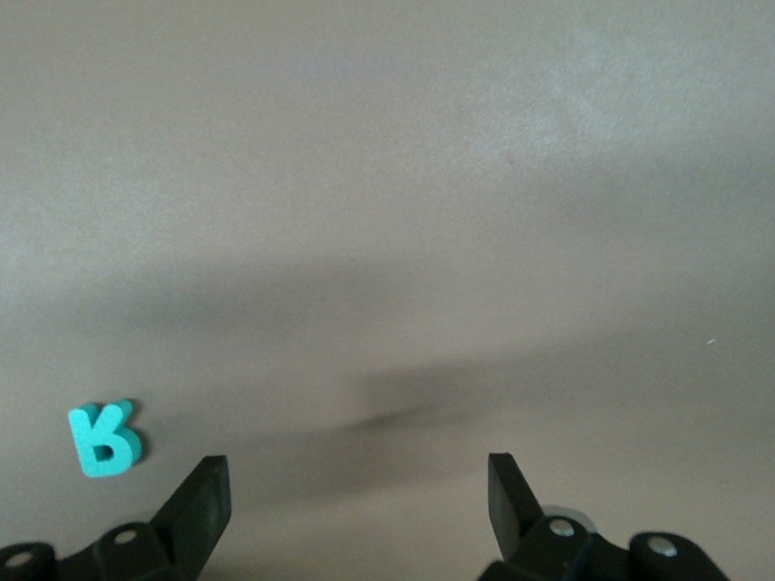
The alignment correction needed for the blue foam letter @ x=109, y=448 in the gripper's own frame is 122 mm to the left and 21 mm down.
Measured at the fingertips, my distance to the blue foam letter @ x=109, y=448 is 136 mm.
